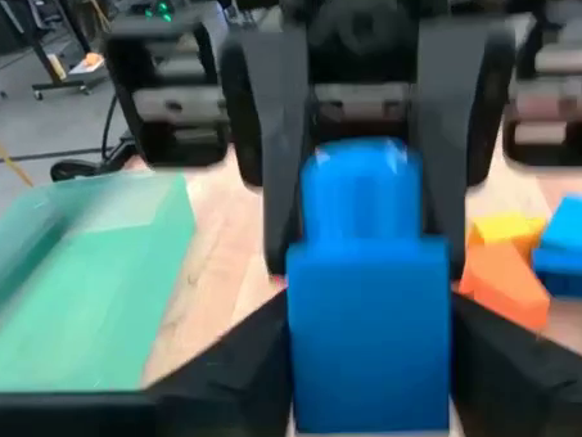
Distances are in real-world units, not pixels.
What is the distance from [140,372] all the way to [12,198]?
273.5cm

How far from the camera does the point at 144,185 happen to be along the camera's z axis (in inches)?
18.46

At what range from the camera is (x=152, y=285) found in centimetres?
36.0

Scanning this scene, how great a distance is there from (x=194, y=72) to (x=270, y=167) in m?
0.065

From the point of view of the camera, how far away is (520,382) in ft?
0.200

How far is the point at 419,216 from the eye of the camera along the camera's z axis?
9.0 cm

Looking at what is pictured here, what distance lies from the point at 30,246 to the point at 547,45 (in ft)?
1.660

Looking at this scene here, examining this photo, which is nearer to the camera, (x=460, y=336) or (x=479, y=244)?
(x=460, y=336)

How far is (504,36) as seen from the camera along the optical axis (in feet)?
0.393

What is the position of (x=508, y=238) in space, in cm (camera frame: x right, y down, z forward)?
(16.7, 1.5, 30.8)

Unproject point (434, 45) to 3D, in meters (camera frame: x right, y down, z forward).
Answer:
(0.043, -0.051, 0.121)

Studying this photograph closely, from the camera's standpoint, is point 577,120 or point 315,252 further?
point 577,120

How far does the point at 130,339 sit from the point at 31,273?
0.712 feet

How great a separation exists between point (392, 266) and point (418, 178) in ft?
0.074

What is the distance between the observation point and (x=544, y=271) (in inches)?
11.18

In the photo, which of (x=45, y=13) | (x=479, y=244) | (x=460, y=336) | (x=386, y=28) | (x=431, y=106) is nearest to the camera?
(x=460, y=336)

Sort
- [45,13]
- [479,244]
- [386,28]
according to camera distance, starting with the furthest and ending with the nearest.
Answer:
[45,13]
[479,244]
[386,28]

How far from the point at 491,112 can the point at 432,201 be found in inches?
2.15

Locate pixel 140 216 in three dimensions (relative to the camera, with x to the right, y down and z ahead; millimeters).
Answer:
(-170, -2, 487)

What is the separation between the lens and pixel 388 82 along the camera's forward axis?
148 millimetres

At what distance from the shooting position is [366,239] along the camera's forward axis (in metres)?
0.086

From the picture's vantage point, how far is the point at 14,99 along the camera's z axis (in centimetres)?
419.7

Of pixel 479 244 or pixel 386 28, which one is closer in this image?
pixel 386 28
